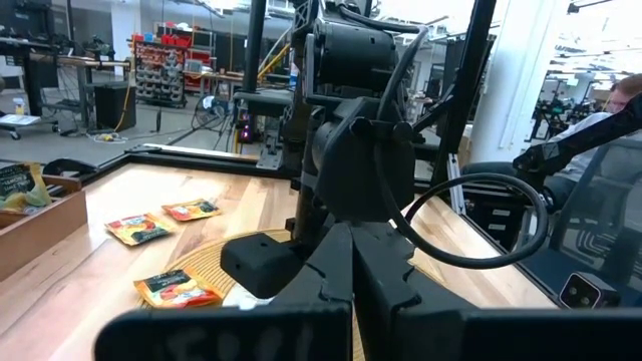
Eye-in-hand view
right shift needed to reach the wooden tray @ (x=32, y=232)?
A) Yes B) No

B

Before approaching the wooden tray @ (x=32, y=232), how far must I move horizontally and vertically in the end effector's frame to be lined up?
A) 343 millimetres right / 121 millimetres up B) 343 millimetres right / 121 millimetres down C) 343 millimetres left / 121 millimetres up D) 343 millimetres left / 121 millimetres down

D

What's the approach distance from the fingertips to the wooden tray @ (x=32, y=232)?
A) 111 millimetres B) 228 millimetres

B

